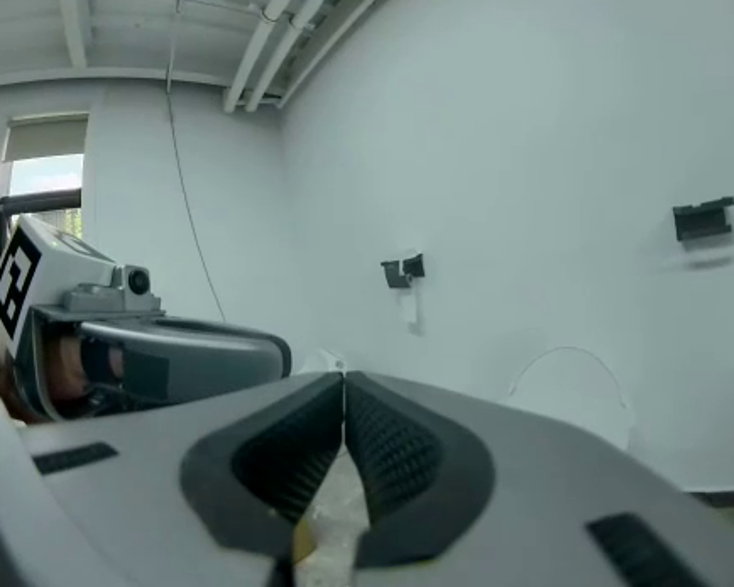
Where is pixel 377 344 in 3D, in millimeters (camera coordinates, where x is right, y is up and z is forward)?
(65, -294, 1496)

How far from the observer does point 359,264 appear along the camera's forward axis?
146.8cm

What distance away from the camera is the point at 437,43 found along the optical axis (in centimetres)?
79.4

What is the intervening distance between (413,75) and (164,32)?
5.771 ft

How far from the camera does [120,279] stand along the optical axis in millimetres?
123

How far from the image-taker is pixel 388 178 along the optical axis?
1190 millimetres

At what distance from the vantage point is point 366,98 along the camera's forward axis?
1145 mm

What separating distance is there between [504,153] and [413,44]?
2.350 ft

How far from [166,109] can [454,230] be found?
218.4cm

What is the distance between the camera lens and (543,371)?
62.2 centimetres

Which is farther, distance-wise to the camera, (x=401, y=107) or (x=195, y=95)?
(x=195, y=95)

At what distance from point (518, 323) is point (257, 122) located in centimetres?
227.0

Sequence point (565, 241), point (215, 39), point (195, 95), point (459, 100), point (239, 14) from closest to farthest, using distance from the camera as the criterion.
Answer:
point (565, 241) < point (459, 100) < point (239, 14) < point (215, 39) < point (195, 95)

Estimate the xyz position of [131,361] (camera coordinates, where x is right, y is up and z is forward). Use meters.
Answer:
(-0.092, -0.031, 0.078)

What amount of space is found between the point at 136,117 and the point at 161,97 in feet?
0.893

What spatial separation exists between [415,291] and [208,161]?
67.25 inches

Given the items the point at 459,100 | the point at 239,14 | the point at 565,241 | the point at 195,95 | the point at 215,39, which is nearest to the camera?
the point at 565,241

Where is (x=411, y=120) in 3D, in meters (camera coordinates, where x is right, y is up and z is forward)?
(0.226, 0.784, 1.011)

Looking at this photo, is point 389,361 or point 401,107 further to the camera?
point 389,361

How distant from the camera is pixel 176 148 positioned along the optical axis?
1.350 m

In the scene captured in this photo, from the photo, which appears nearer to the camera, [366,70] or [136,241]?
[366,70]

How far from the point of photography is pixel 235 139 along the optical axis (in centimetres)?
161.2

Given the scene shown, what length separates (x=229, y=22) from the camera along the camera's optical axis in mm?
992
